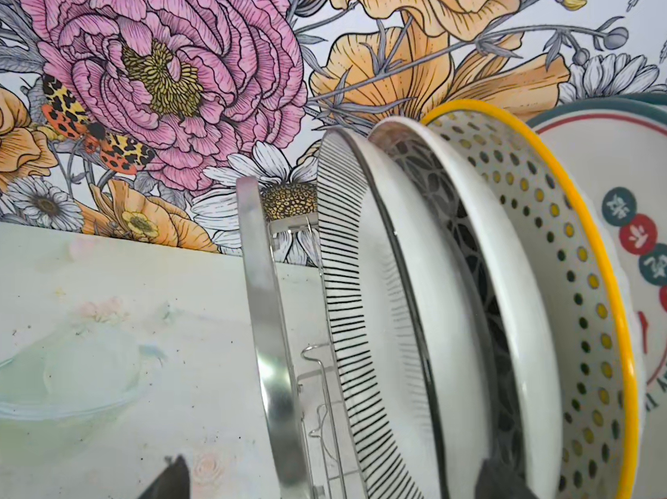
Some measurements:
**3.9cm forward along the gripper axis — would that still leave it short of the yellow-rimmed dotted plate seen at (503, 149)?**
yes

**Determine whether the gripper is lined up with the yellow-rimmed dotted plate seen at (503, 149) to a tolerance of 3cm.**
no

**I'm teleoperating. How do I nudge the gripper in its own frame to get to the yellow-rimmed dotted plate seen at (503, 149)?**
right by 6.7cm / up by 5.2cm / forward by 9.2cm

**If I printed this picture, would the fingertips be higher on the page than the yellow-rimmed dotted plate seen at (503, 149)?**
no

